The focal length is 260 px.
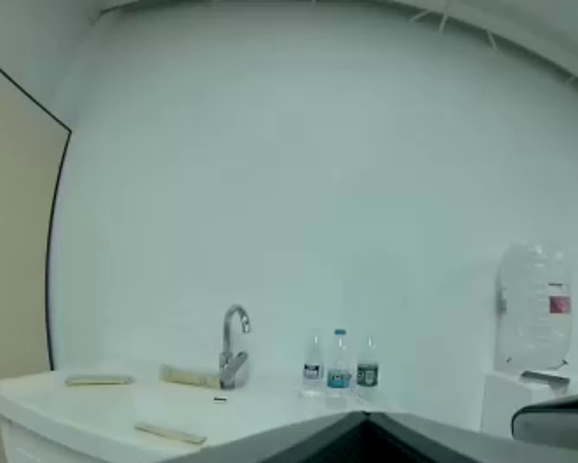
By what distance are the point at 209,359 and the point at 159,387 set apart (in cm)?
18.8

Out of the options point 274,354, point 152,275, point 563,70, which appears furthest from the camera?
point 563,70

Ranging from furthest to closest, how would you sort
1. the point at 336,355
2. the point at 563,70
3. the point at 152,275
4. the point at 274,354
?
1. the point at 563,70
2. the point at 152,275
3. the point at 274,354
4. the point at 336,355

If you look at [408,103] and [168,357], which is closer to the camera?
[168,357]

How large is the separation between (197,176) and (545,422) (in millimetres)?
1138

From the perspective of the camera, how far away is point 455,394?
713 mm

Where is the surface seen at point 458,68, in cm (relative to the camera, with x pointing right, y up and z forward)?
(82.5, 91.7, 113.0)

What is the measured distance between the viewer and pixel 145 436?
40.1 centimetres

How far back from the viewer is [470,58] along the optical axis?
1159mm

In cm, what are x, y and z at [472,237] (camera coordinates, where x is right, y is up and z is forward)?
(70.8, -0.1, 86.5)

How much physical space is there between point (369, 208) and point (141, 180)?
3.002ft

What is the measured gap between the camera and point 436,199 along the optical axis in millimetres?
921

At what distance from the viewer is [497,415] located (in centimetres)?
58.6

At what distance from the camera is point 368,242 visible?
898mm

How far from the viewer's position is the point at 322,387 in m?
0.682

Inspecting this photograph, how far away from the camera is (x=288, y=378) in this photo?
31.35 inches

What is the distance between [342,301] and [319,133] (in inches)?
26.13

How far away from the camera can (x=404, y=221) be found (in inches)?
35.69

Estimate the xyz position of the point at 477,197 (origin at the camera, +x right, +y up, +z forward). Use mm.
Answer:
(762, 172, 910)

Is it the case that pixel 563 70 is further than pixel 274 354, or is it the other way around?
pixel 563 70

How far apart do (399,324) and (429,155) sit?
0.700 meters

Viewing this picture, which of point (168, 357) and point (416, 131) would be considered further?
point (416, 131)

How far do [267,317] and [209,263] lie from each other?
0.912 feet
